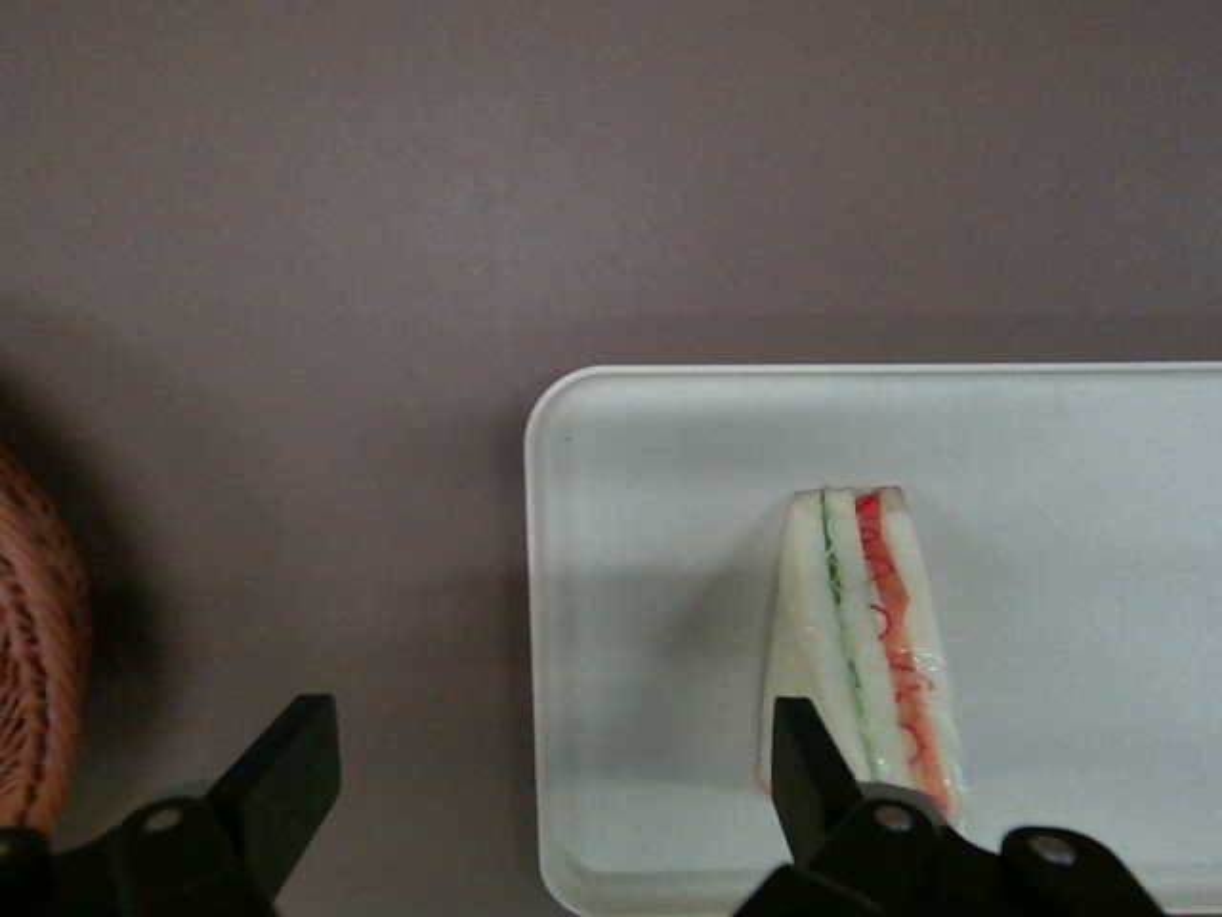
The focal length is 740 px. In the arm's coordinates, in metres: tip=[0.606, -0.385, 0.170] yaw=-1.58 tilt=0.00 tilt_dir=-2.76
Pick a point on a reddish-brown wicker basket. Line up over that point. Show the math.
Reddish-brown wicker basket: pixel (44, 593)
Going straight down, the gripper lands at: (585, 524)
Error right in the picture ≈ -0.197 m
Error up in the picture ≈ -0.011 m
Picture right, in the arm's axes = (cos(yaw), sin(yaw)) = (cos(-1.58), sin(-1.58)) = (-0.009, -1.000)
Picture up, in the arm's axes = (-sin(yaw), cos(yaw)) = (1.000, -0.009)
Move = error right × picture right + error up × picture up = -0.197 × (-0.009, -1.000) + (-0.011) × (1.000, -0.009) = (-0.009, 0.197) m
New position = tip + move = (0.606, -0.385) + (-0.009, 0.197) = (0.597, -0.188) m
Length of the move = √((-0.009)² + 0.197²) = 0.197 m
Already lined up (within 0.02 m)? 0.197 ≥ 0.02, so no
